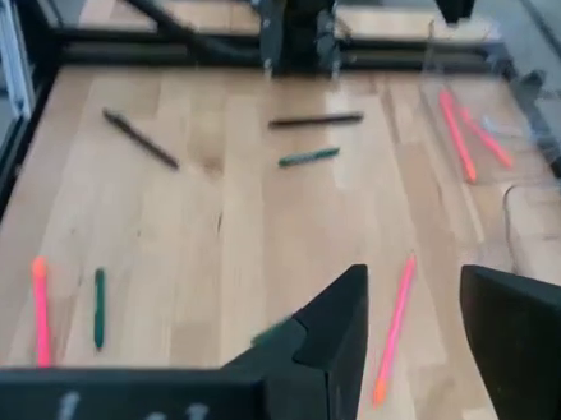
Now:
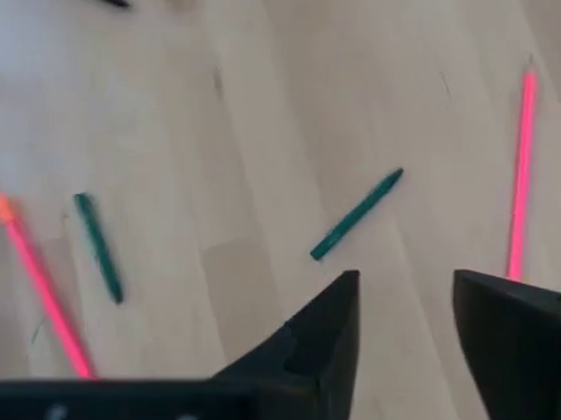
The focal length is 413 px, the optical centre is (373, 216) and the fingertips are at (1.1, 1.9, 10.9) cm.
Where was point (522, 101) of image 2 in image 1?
[403, 273]
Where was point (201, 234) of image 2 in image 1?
[177, 314]
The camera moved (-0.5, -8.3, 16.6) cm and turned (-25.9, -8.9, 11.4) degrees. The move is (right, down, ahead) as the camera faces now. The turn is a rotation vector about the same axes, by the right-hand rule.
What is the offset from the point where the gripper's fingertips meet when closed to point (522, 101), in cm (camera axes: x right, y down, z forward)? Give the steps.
Same point in image 1: (403, 273)
Lens distortion: small
With the camera's turn undone = (403, 273) rotated by (25.9, 8.9, -11.4) degrees = (464, 67)
Shift in x = 464 − 522 = -58 px
Pixels from centre = 464 − 373 = 91 px
Depth = (focal length × move right − pixels from centre × move ahead) ÷ shift = (413 × (-0.5) − 91 × 16.6) ÷ (-58) = (-206.5 − 1510.6) ÷ (-58) = -1717.1 ÷ (-58) = 29.6 cm
Right of the camera = (x − centre x) × depth ÷ focal length = (522 − 373) × 29.6 ÷ 413 = 10.7 cm
Down from the camera = (y − centre y) × depth ÷ focal length = (101 − 216) × 29.6 ÷ 413 = -8.2 cm
Offset = (right, down, depth) − fingertips = (10.7, -8.2, 29.6) − (1.1, 1.9, 10.9) = (9.6, -10.1, 18.7) cm
Would closing now pinch that exact spot? no
